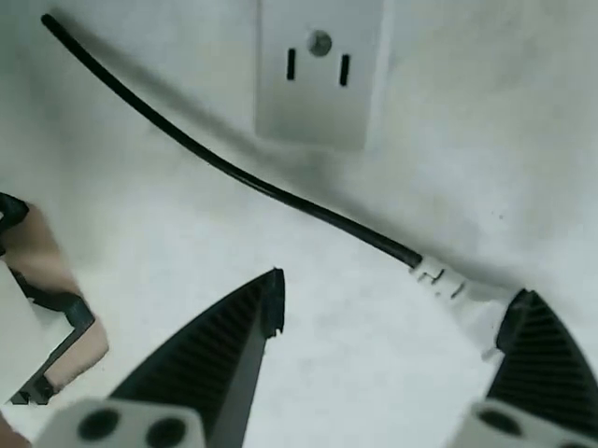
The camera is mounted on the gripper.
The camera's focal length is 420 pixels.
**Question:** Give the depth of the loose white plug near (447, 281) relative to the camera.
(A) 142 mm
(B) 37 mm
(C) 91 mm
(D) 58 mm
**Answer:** (A) 142 mm

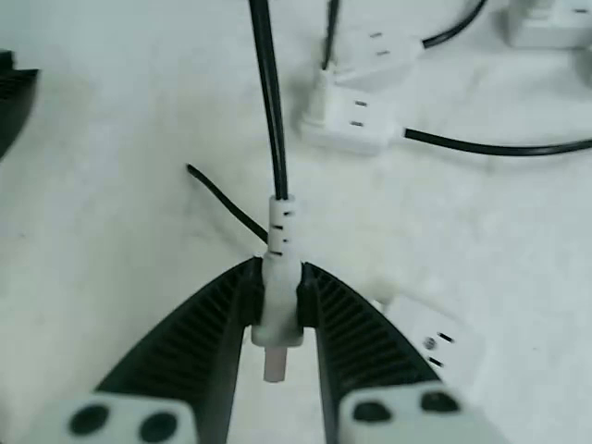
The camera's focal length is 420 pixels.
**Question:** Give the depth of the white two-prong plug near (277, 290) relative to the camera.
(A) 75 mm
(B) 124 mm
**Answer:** (B) 124 mm

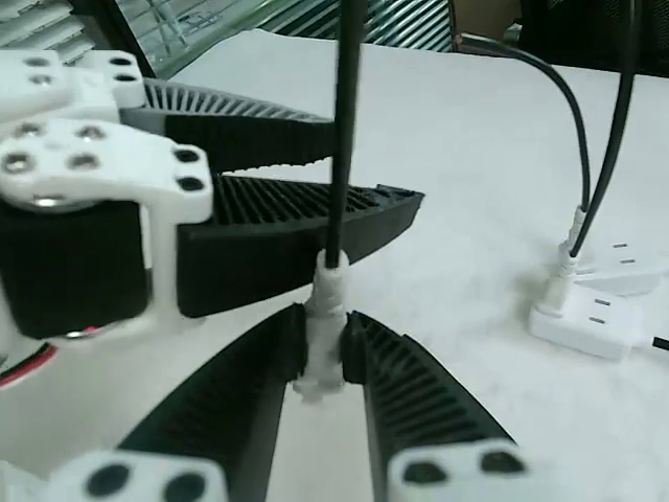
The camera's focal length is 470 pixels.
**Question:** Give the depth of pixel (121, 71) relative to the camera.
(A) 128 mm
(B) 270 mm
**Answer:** (A) 128 mm

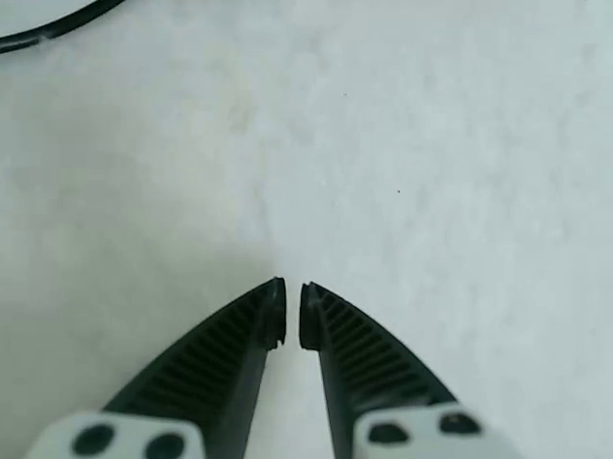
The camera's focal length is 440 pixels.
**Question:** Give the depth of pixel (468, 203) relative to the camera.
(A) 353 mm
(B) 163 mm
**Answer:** (B) 163 mm

